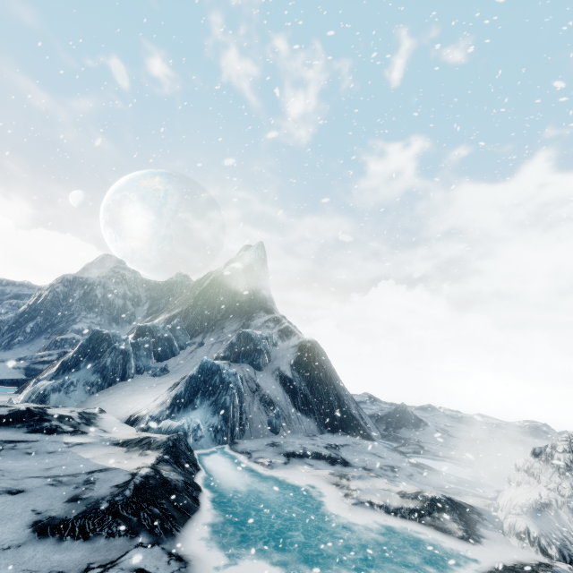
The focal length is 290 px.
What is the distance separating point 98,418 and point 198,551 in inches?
697

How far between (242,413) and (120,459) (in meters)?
12.1

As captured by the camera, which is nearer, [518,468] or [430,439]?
[518,468]

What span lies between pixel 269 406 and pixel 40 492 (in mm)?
19833

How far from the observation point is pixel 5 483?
10148mm

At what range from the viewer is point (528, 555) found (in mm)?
11133

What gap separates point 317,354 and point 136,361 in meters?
21.7

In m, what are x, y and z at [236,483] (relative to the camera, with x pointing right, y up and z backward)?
(-2.61, -10.38, -15.06)

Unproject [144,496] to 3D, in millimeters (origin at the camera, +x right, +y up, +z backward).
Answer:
(-4992, -7385, -10078)

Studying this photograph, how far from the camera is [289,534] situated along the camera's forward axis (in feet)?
35.7

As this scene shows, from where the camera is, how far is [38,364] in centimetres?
4384

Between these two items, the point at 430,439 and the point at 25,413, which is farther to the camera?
the point at 430,439

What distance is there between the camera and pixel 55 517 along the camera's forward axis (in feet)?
28.3

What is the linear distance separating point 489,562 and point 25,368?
56.2 metres

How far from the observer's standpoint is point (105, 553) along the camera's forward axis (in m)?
7.80

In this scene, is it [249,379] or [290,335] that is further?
[290,335]

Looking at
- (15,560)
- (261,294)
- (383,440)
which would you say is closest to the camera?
(15,560)

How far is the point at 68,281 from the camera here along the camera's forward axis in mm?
69688

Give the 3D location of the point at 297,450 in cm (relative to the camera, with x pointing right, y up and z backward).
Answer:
(80, -1170, -2041)

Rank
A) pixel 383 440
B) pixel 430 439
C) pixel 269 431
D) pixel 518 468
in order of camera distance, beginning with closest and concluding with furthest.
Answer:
1. pixel 518 468
2. pixel 269 431
3. pixel 383 440
4. pixel 430 439

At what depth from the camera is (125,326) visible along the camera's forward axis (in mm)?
70062

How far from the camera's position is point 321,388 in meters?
33.3

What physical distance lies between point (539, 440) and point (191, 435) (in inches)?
2909
